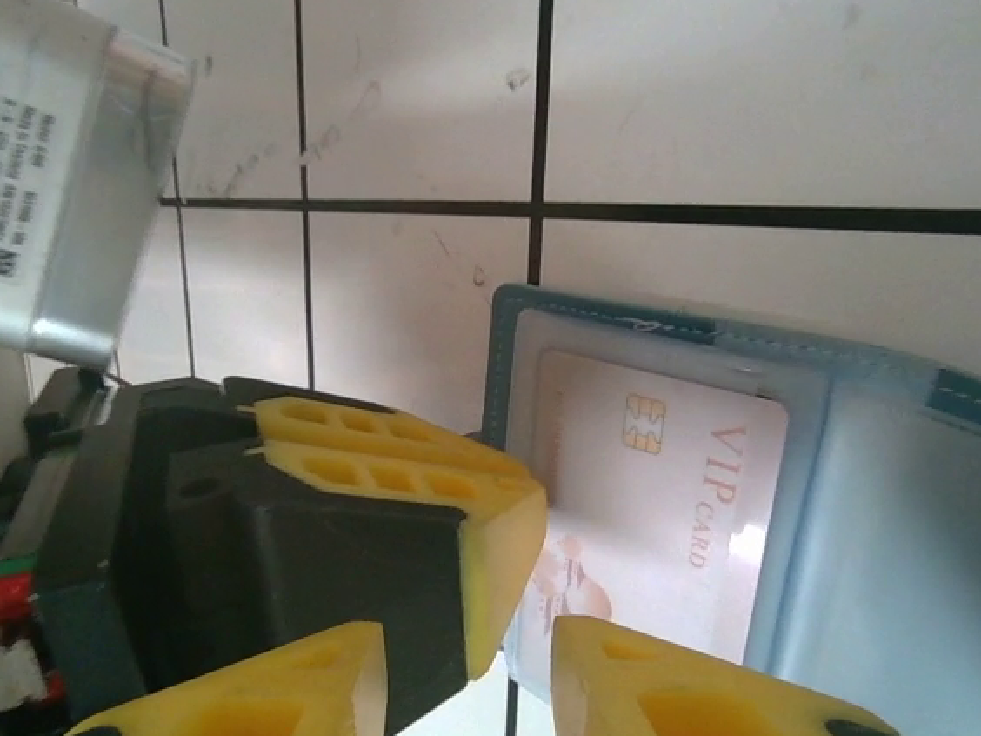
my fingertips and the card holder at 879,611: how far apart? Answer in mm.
83 millimetres.
